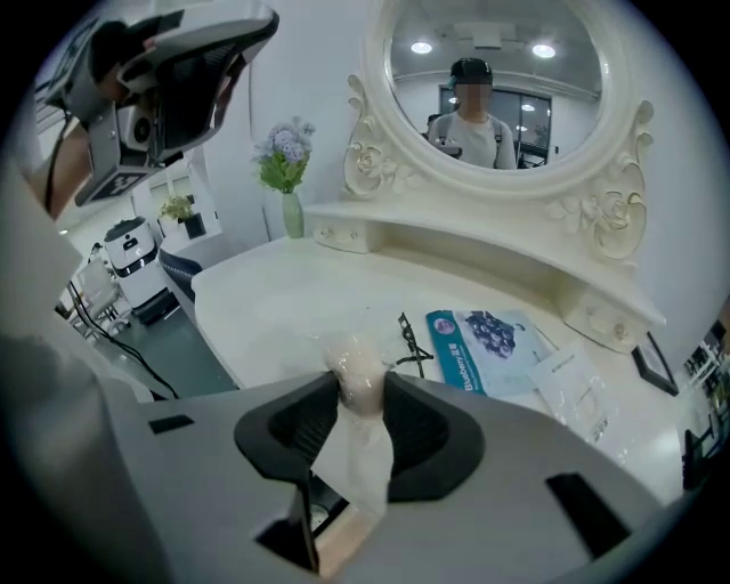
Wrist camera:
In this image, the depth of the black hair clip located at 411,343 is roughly 6.5 in.
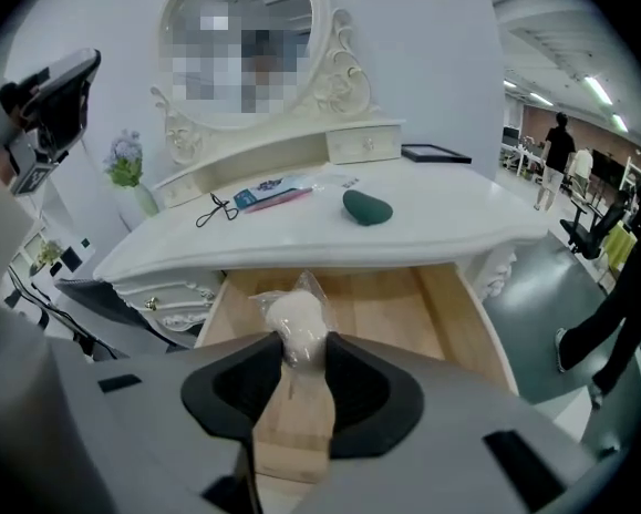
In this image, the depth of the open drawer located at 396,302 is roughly 9.1 in.
